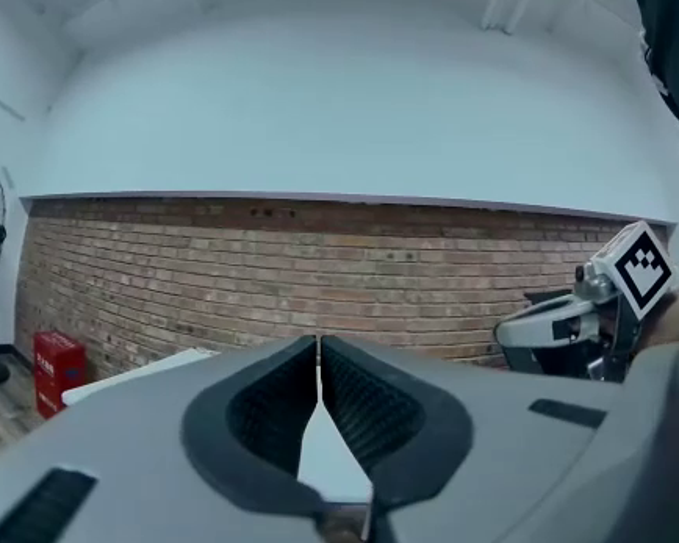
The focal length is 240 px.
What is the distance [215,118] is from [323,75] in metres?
0.580

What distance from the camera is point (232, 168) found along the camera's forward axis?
88.6 cm

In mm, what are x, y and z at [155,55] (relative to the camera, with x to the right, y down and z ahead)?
(-1260, -1431, 889)

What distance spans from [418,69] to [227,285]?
1.415 m

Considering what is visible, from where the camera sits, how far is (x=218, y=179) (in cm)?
88.6

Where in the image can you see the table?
(136, 370)

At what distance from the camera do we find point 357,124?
88.5 cm

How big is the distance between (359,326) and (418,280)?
31.7 centimetres

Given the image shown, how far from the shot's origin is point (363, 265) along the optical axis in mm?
1018

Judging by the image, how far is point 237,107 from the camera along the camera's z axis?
88.8 cm

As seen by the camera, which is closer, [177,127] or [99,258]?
[177,127]

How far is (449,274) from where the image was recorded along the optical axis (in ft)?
3.311

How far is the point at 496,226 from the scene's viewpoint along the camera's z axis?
1014 mm

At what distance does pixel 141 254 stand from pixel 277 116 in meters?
1.017

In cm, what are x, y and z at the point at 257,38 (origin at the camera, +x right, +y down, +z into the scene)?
(-45.5, -132.7, 88.7)

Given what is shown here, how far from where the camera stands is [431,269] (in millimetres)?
1013
